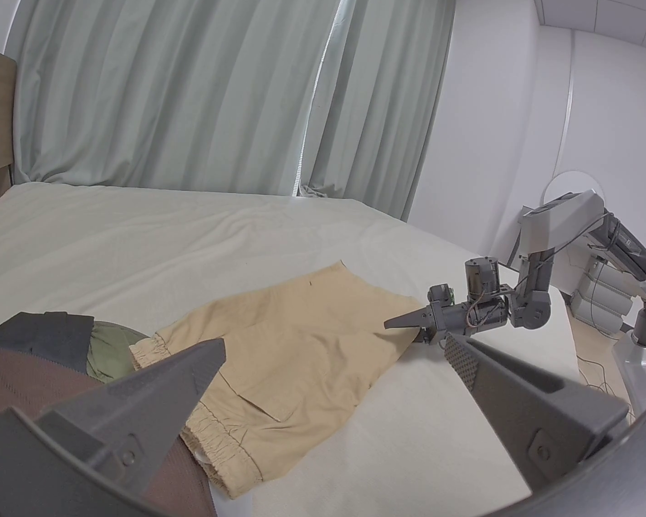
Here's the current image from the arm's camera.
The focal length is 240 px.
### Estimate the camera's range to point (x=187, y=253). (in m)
0.506 metres

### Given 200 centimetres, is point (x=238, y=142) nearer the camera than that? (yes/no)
Yes

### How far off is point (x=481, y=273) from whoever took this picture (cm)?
33.3 centimetres

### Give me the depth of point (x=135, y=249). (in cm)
45.0 centimetres

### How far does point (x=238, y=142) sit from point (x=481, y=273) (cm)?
115.6 centimetres

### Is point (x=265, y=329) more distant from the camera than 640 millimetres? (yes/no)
No

